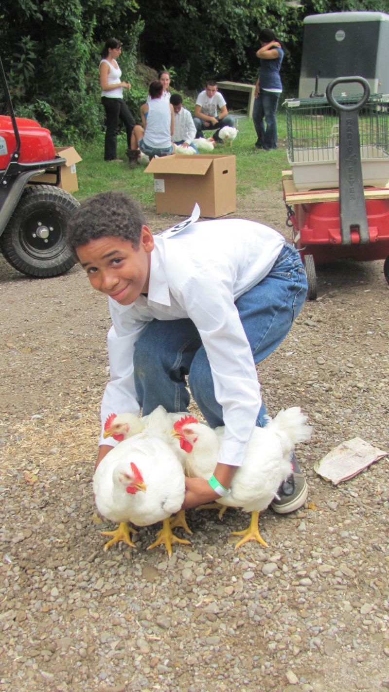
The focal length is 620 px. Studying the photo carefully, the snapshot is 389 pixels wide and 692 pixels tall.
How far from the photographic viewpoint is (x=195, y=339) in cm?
214

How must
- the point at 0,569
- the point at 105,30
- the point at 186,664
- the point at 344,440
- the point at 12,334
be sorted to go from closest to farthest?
the point at 186,664, the point at 0,569, the point at 344,440, the point at 12,334, the point at 105,30

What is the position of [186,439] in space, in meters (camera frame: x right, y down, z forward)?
(-0.02, 0.29, 1.93)

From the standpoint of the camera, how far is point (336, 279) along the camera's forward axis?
4344 mm

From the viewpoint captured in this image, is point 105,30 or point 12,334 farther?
point 105,30

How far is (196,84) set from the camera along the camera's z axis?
15.7 metres

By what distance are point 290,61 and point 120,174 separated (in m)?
11.5

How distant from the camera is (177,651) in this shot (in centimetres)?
164

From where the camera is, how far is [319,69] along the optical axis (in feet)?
48.5

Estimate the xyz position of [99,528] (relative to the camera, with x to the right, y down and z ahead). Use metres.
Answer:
(-0.32, 0.62, 2.11)

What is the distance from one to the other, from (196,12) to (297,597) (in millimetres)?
15303

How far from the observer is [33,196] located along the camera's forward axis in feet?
14.8

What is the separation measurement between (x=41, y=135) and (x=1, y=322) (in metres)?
1.45

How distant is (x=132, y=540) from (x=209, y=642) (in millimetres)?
485

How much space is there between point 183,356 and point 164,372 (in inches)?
3.4

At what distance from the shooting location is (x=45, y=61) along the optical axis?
10.0 metres

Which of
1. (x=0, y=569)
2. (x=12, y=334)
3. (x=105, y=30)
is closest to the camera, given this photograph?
(x=0, y=569)

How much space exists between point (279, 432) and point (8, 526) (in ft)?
3.19

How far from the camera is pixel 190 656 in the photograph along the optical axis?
5.32 ft

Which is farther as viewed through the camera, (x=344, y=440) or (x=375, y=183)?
(x=375, y=183)

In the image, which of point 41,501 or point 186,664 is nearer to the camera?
point 186,664

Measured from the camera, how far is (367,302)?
3.93 metres

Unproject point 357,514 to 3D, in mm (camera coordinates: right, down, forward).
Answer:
(546, 566, 2092)
